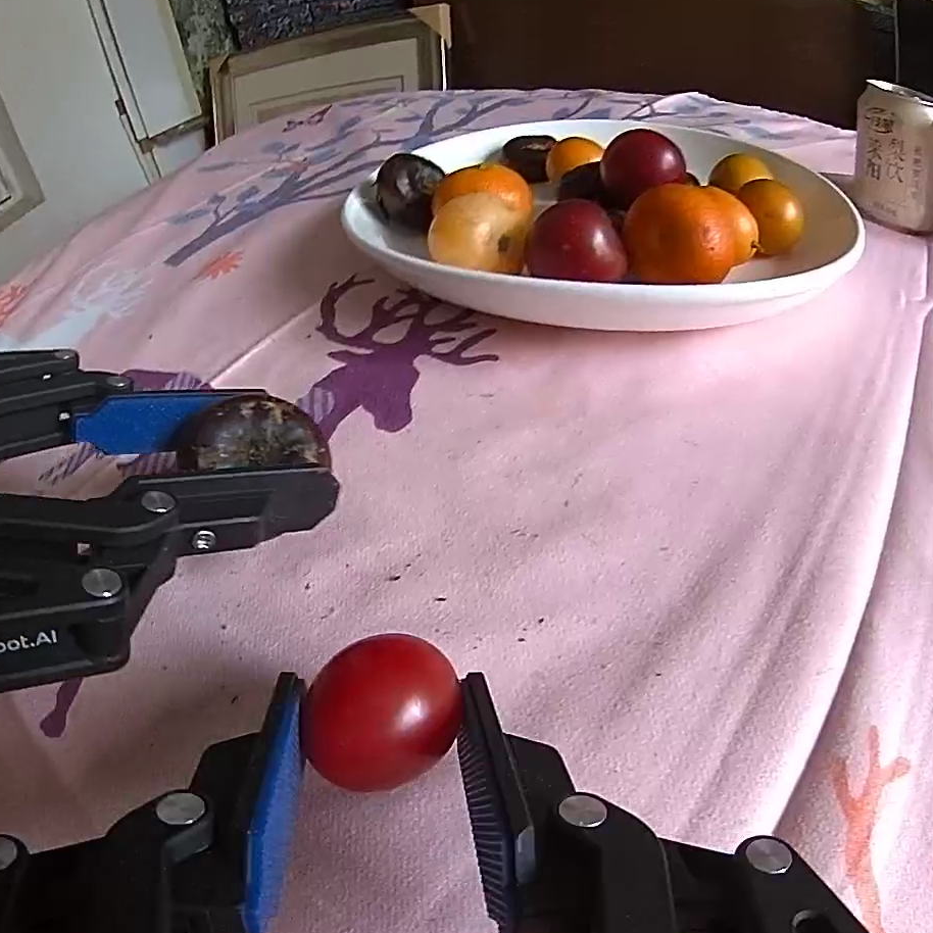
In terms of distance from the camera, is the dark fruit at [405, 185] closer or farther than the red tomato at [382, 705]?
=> Farther
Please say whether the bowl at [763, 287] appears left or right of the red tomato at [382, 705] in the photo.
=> Right
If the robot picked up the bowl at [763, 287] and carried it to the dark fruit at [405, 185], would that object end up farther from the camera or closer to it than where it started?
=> Farther
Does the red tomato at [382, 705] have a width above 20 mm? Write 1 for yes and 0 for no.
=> 1
